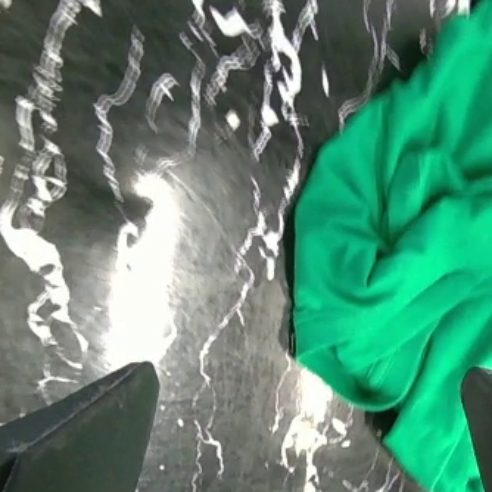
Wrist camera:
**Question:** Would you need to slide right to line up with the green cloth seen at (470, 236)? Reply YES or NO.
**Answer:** YES

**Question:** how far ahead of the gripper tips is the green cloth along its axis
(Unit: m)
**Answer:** 0.173 m

